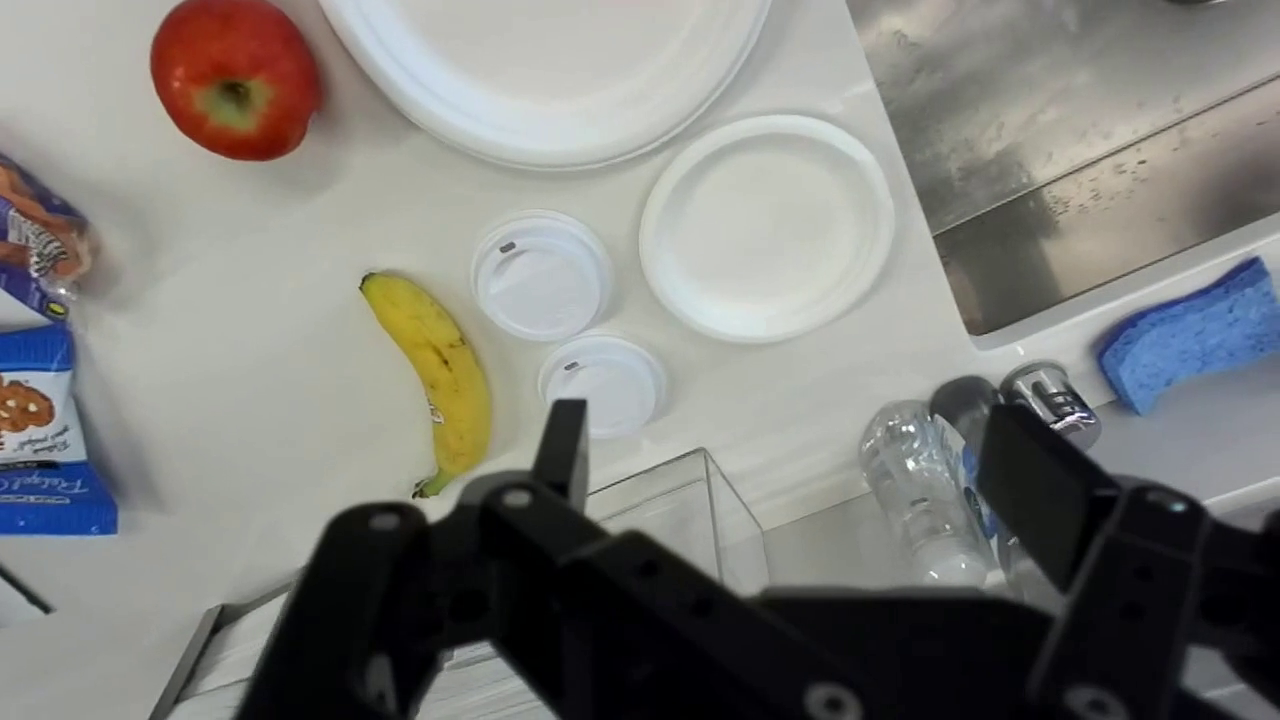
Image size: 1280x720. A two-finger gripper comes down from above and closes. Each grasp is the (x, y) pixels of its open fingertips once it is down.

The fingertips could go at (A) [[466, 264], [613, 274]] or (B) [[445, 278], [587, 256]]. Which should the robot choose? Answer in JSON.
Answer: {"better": "A", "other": "finger_hits_object"}

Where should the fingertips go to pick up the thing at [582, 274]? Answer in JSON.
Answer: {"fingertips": [[469, 272], [613, 299]]}

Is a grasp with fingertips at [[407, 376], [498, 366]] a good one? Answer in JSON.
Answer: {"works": true}

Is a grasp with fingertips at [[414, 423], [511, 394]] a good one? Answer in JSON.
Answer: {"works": true}

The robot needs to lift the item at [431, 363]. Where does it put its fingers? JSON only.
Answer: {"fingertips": [[418, 396], [505, 393]]}

